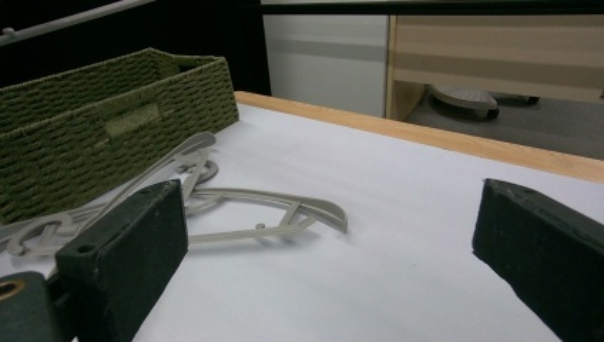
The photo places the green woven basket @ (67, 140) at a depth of 15.3in.
